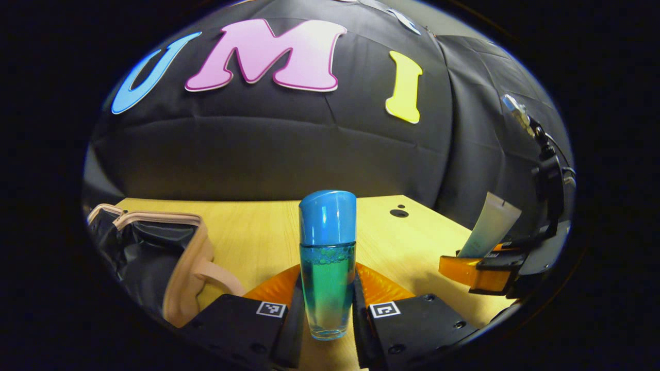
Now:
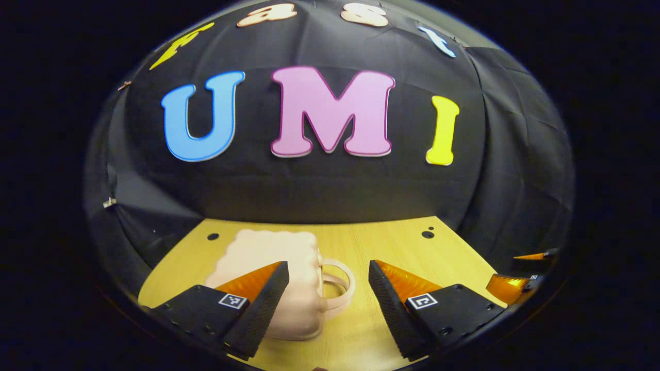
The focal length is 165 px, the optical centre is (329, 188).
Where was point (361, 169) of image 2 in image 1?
[295, 109]
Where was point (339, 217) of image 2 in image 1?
[263, 189]
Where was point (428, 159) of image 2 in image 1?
[388, 109]
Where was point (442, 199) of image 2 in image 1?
[409, 172]
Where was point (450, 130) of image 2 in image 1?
[413, 86]
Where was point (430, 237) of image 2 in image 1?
[404, 216]
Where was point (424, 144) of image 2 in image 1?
[382, 92]
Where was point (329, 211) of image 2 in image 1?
[249, 178]
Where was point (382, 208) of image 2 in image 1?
[327, 176]
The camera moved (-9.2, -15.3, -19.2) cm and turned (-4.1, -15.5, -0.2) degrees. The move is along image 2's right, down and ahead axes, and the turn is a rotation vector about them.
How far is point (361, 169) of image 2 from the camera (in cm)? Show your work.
Match in image 1: (295, 109)
Lens distortion: too large to triangulate
Estimated depth ~ 50.6 cm
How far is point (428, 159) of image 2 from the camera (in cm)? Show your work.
Match in image 1: (388, 109)
Lens distortion: too large to triangulate
Estimated depth ~ 50.8 cm
